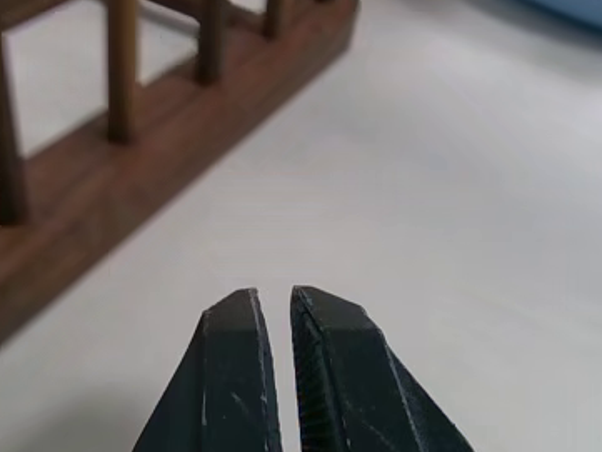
The distance between the camera and the spot at (77, 426) comes out to 12.0 cm.
The real-world distance between the spot at (137, 446) and the spot at (85, 266) is approximately 8.8 cm.
Comparing the spot at (85, 266) and the spot at (301, 314), the smaller distance from the camera belongs to the spot at (301, 314).
The distance of the spot at (301, 314) from the spot at (77, 426) is about 5.7 cm.
The distance between the camera and the spot at (137, 446) comes out to 6.6 cm.
